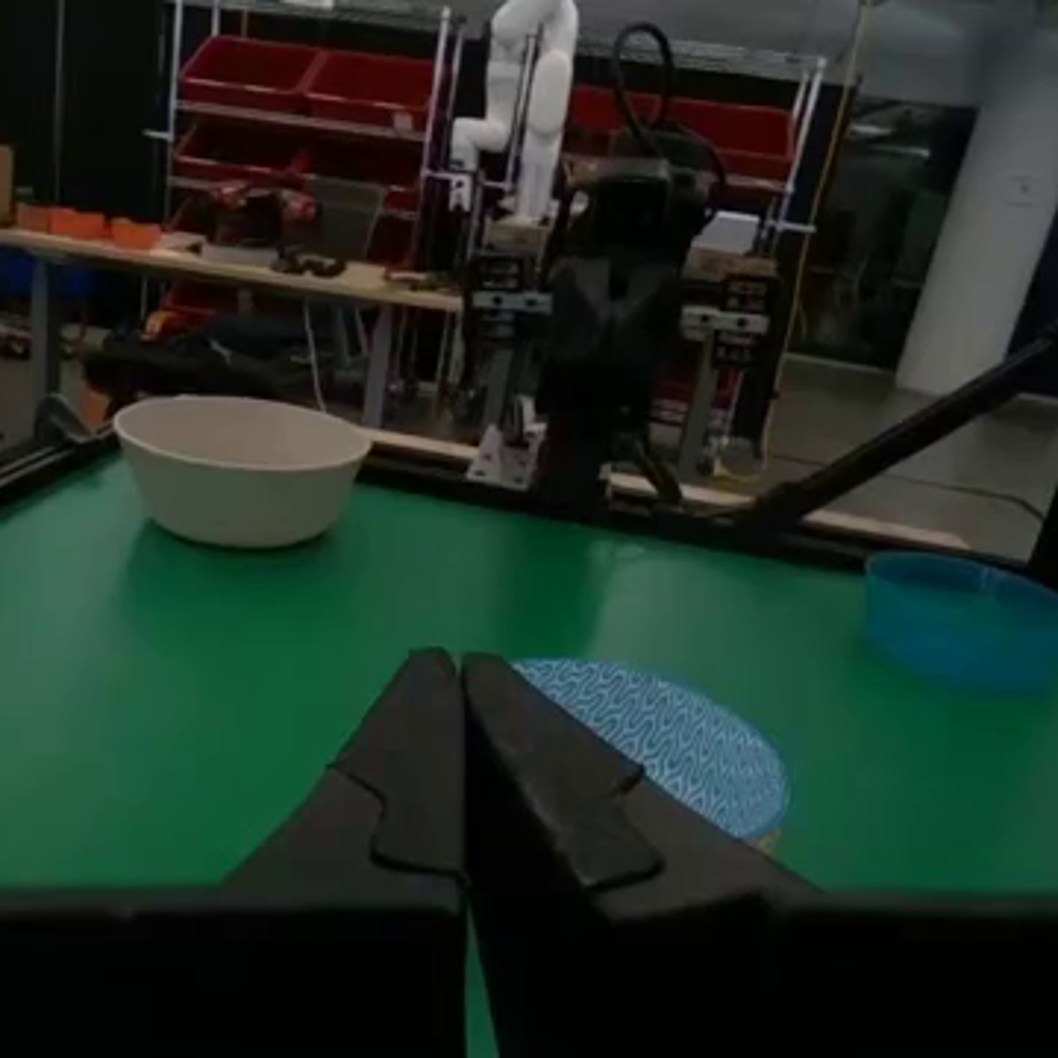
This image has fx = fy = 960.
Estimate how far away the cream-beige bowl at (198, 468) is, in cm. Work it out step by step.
Physical size ~ 14.5 cm
Edge pixels: (133, 473), (357, 473)
Size in the image = 357 - 133 = 224 px
Depth = focal length * physical size / size in the image = 960 * 14.5 / 224 = 62.1 cm
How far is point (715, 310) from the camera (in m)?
0.55
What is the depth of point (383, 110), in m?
3.46
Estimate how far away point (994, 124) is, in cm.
412.1
